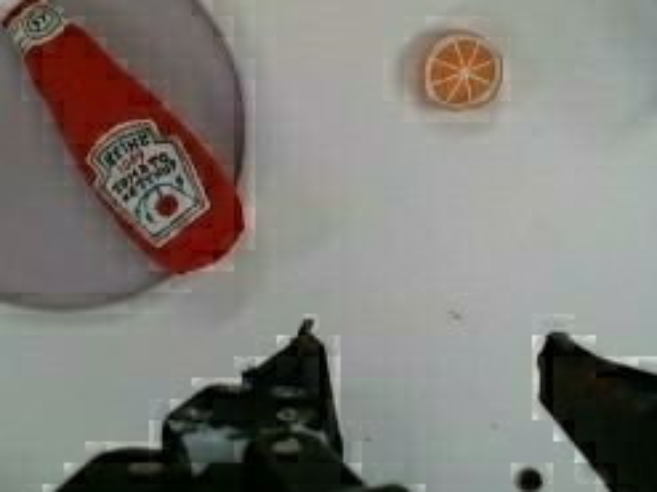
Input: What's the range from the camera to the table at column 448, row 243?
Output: 0.56 metres
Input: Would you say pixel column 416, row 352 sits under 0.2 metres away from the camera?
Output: no
